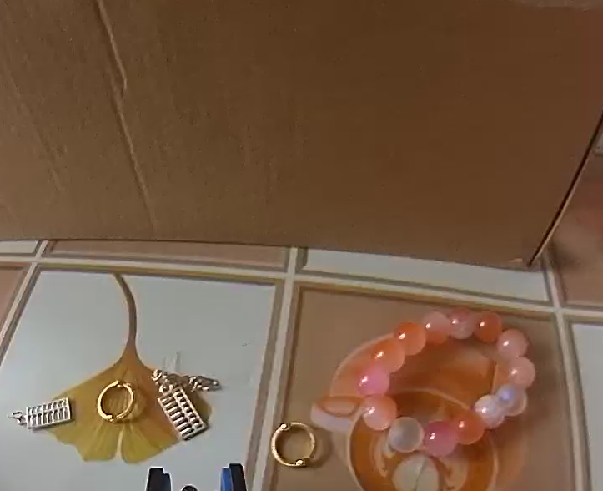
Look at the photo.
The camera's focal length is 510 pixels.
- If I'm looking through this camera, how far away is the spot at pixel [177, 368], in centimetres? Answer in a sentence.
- From the lens, the spot at pixel [177, 368] is about 12.4 cm away.
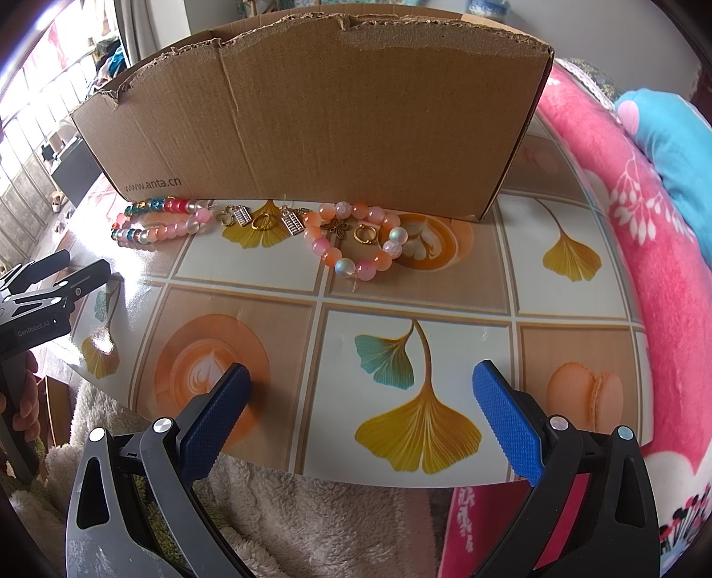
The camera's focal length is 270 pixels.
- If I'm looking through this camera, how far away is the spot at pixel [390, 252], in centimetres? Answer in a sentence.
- From the lens, the spot at pixel [390, 252] is about 13.0 cm away.
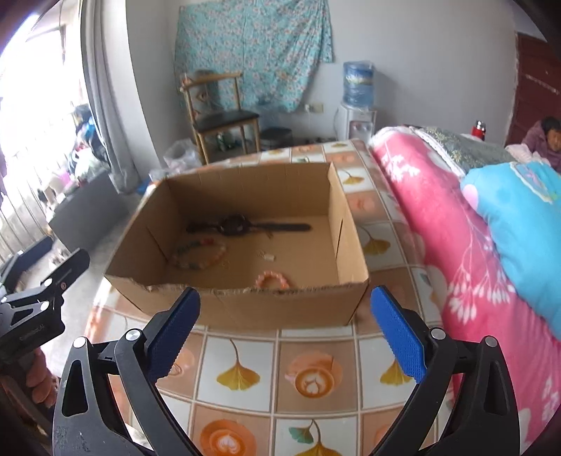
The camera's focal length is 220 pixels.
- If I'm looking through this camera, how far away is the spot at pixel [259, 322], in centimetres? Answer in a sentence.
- From the lens, the spot at pixel [259, 322] is about 24.1 cm away.
